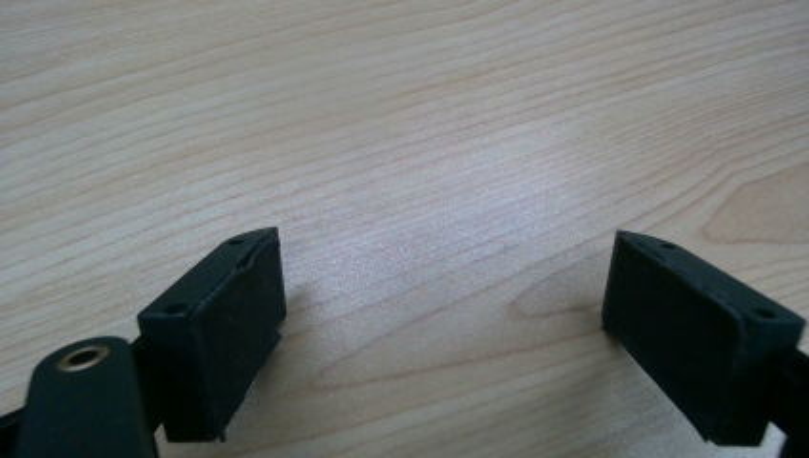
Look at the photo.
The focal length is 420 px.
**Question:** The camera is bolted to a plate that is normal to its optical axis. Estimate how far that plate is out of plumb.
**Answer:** 62°

